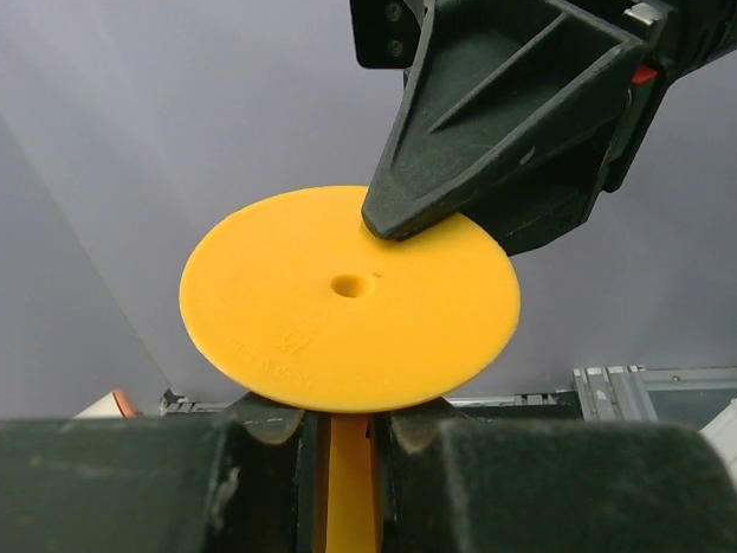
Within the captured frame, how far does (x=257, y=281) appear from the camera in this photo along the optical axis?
0.102 metres

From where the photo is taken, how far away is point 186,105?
55.2cm

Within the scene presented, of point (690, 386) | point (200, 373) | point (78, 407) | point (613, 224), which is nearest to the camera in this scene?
point (613, 224)

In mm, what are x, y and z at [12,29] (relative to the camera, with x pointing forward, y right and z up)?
(544, -428, 297)

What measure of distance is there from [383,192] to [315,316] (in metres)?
0.040

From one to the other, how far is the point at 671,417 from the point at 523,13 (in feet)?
2.099

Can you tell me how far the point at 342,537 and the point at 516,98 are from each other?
12.2 centimetres

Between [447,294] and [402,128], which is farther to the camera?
[402,128]

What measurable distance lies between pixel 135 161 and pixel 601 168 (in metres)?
0.619

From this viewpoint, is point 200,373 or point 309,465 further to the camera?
point 200,373

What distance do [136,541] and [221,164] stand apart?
1.992ft

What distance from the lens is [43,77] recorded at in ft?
1.881

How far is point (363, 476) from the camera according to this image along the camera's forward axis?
0.324ft

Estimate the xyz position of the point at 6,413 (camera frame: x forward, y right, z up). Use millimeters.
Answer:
(618, -500, -189)

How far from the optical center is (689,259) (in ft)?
1.861

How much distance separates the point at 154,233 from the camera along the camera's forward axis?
0.683 m

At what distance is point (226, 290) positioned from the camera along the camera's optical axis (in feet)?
0.324

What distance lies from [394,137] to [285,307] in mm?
58

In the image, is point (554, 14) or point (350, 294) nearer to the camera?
point (350, 294)

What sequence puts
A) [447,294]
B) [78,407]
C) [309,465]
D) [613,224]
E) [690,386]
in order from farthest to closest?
[78,407], [690,386], [613,224], [447,294], [309,465]

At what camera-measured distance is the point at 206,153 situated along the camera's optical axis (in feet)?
1.918

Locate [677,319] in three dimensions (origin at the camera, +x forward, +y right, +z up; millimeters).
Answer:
(614, 407, -56)

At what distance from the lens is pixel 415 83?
0.134m
